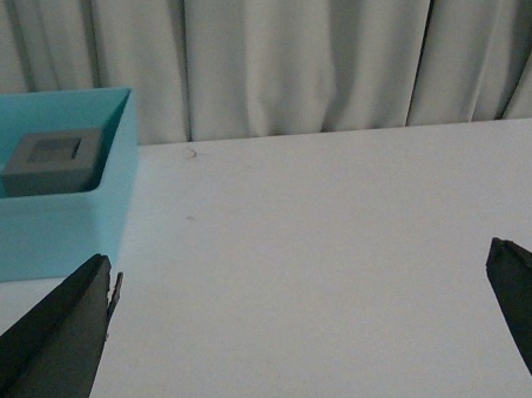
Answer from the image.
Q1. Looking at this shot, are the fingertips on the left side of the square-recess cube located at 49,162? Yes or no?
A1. No

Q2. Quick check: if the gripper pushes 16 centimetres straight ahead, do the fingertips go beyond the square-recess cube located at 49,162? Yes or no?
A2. No

